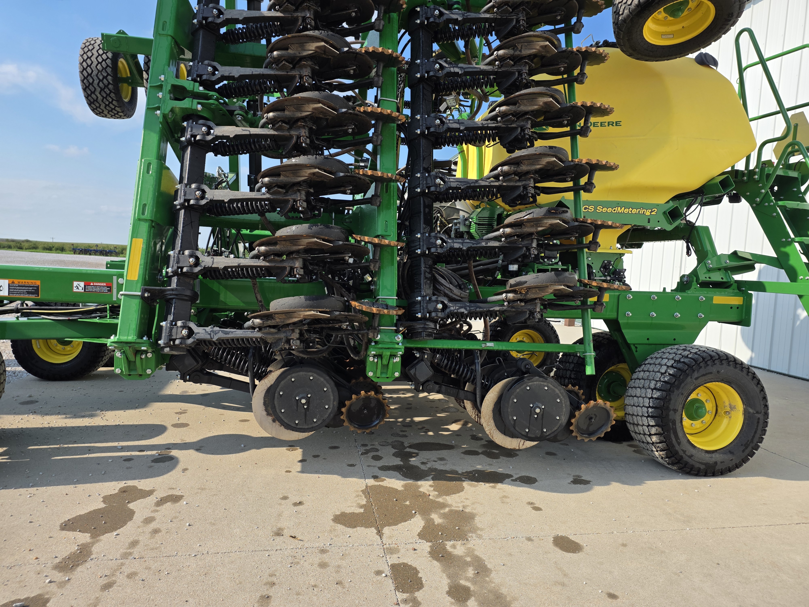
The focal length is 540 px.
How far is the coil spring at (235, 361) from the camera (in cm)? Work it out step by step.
Opposite edges: (205, 349), (268, 367)
True size ≈ 39.3 cm
Size in pixels = √((268 − 205)² + (367 − 349)²) = 66 px
Distance from the camera = focal length × true size ÷ size in pixels = 540 × 39.3 ÷ 66 = 321.5 cm
